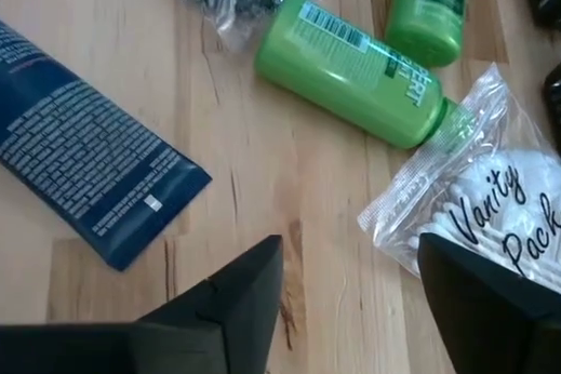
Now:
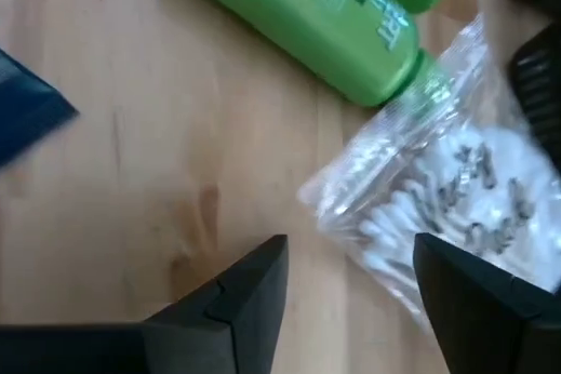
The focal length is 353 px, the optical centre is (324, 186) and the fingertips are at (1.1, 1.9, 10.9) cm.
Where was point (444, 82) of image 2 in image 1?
[467, 122]
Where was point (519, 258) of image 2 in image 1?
[556, 262]
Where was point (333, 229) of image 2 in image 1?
[387, 245]
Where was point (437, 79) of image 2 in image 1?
[460, 120]
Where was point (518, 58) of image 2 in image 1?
[550, 82]
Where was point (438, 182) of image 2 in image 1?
[472, 202]
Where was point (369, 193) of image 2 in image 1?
[413, 215]
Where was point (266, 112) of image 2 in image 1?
[330, 161]
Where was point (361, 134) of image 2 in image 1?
[403, 170]
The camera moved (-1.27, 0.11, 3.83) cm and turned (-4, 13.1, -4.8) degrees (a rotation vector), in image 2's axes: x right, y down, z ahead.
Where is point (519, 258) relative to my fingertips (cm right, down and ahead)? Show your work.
Match in image 1: (556, 262)
Lens distortion: small
With the camera's turn undone = (556, 262) rotated by (4, -13.1, 4.8) degrees = (447, 243)
Shift in x = 447 − 519 = -72 px
Pixels from centre = 447 − 324 = 123 px
Depth = (focal length × move right − pixels from centre × move ahead) ÷ shift = (353 × (-1.27) − 123 × 3.83) ÷ (-72) = (-448.31 − 471.09) ÷ (-72) = -919.4 ÷ (-72) = 12.8 cm
Right of the camera = (x − centre x) × depth ÷ focal length = (519 − 324) × 12.8 ÷ 353 = 7.1 cm
Down from the camera = (y − centre y) × depth ÷ focal length = (258 − 186) × 12.8 ÷ 353 = 2.6 cm
From the fingertips = (right, down, depth) − fingertips = (7.1, 2.6, 12.8) − (1.1, 1.9, 10.9) = (6.0, 0.7, 1.9) cm
Would closing now pinch that exact spot? no
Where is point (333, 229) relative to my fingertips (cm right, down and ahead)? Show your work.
Match in image 1: (387, 245)
Lens distortion: small
With the camera's turn undone = (387, 245) rotated by (4, -13.1, 4.8) degrees = (301, 221)
Shift in x = 301 − 333 = -32 px
Pixels from centre = 301 − 324 = -23 px
Depth = (focal length × move right − pixels from centre × move ahead) ÷ shift = (353 × (-1.27) − (-23) × 3.83) ÷ (-32) = (-448.31 − (-88.09)) ÷ (-32) = -360.22 ÷ (-32) = 11.3 cm
Right of the camera = (x − centre x) × depth ÷ focal length = (333 − 324) × 11.3 ÷ 353 = 0.3 cm
Down from the camera = (y − centre y) × depth ÷ focal length = (229 − 186) × 11.3 ÷ 353 = 1.4 cm
From the fingertips = (right, down, depth) − fingertips = (0.3, 1.4, 11.3) − (1.1, 1.9, 10.9) = (-0.8, -0.5, 0.4) cm
Would closing now pinch that exact spot? yes
